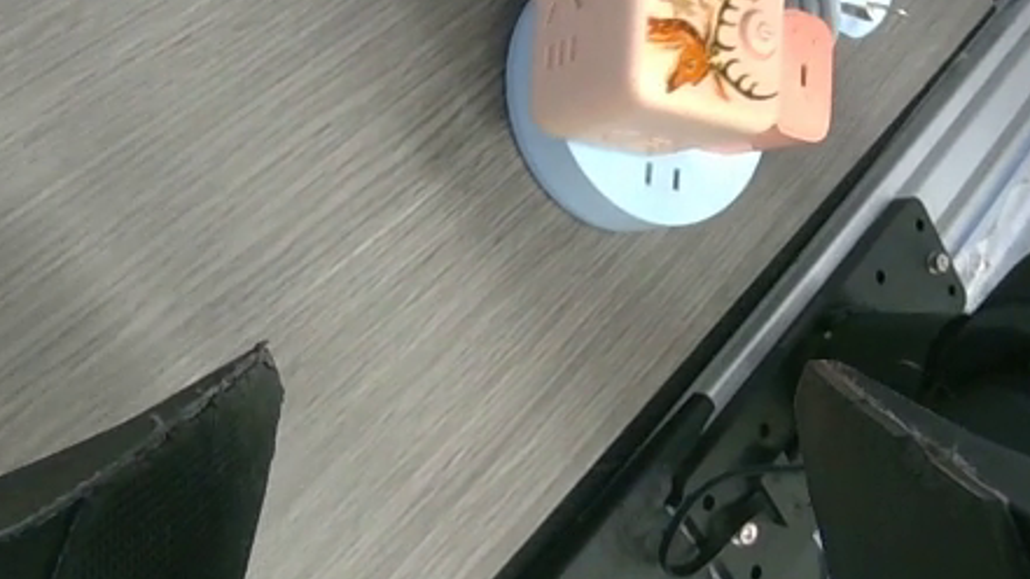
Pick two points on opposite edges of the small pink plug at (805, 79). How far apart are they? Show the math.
True size ≈ 4.4 cm
Edges: (796, 141), (815, 16)
Apparent size = √((815 − 796)² + (141 − 16)²) = 126 px
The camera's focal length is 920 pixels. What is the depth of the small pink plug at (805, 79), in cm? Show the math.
Depth = focal length × true size ÷ apparent size = 920 × 4.4 ÷ 126 = 32.1 cm
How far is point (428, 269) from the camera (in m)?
0.300
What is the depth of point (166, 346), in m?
0.253
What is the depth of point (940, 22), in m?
0.476
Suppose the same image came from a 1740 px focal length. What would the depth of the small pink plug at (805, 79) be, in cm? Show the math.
Depth = focal length × true size ÷ apparent size = 1740 × 4.4 ÷ 126 = 60.8 cm
